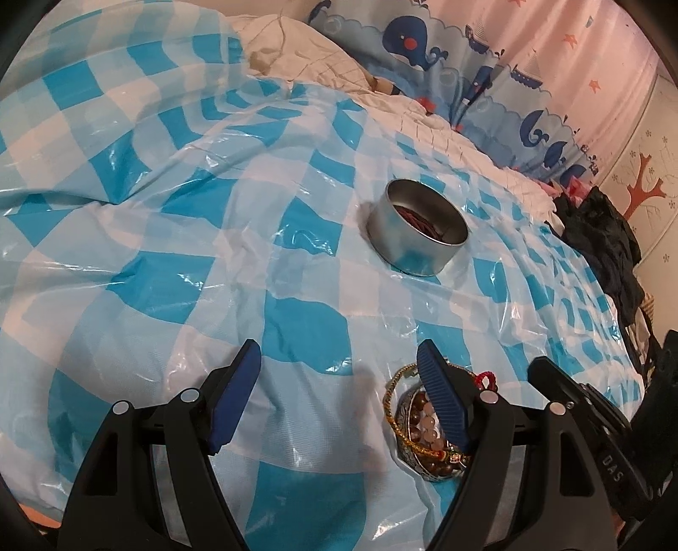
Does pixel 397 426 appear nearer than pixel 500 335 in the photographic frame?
Yes

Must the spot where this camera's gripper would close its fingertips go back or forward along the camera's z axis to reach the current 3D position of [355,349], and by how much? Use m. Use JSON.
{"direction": "forward", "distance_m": 0.020}

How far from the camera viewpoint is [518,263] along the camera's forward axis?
0.330 m

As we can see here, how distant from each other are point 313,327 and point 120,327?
0.110 metres

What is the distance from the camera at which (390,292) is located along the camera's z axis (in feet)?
0.649

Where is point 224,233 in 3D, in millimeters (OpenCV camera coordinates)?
(-86, -33, 185)

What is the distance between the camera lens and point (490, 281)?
0.275 m

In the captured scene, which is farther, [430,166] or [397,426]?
[430,166]

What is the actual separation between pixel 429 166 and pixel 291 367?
1.737ft

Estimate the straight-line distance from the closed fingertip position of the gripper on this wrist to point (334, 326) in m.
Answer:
0.030

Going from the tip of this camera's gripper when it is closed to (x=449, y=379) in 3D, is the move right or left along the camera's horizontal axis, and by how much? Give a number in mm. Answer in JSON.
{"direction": "right", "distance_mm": 41}

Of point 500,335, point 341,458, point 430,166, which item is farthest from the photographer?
point 430,166

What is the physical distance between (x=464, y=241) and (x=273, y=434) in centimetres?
22.9

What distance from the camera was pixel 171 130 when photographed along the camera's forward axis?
20.5cm

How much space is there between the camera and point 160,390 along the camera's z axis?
0.091m

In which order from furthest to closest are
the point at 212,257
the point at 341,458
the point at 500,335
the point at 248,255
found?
1. the point at 500,335
2. the point at 248,255
3. the point at 212,257
4. the point at 341,458

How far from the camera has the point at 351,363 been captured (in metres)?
0.141

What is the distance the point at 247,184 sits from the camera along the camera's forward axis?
209 mm

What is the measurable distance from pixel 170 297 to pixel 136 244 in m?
0.053

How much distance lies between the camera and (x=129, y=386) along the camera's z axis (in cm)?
8.3

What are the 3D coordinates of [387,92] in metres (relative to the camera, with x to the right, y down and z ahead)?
(0.203, -0.729, 0.835)

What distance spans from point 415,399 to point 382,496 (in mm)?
61

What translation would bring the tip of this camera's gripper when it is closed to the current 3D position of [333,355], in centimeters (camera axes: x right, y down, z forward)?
(-0.1, 0.9, 1.0)

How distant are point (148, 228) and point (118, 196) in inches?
2.00

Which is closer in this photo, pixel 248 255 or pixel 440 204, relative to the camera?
pixel 248 255

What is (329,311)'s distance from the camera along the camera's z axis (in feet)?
0.561

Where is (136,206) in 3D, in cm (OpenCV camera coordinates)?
(-15.6, -5.4, 15.4)
